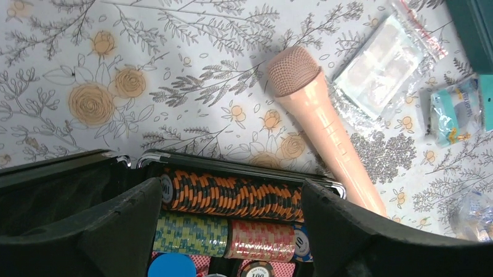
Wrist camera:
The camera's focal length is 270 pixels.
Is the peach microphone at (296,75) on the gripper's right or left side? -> Right, judging by the image.
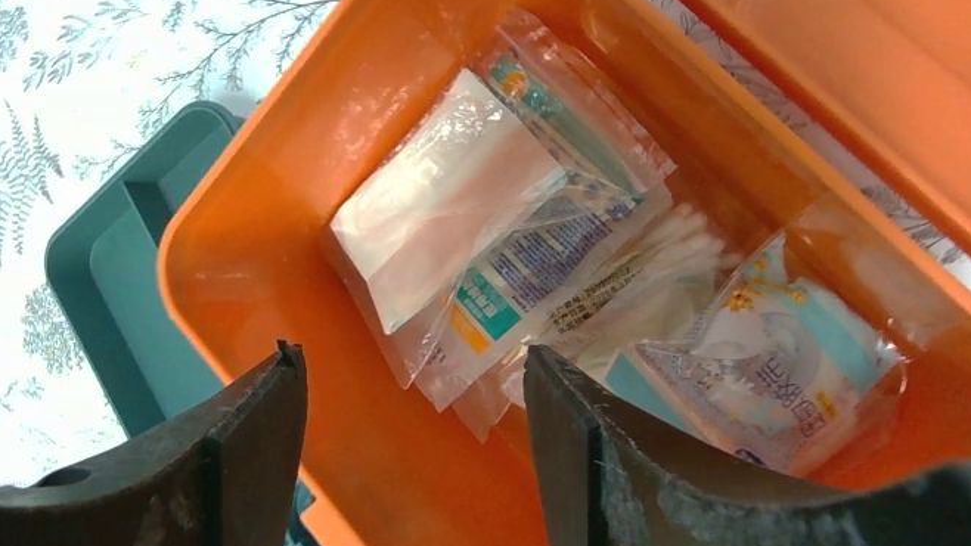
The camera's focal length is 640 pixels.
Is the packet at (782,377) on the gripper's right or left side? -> Right, judging by the image.
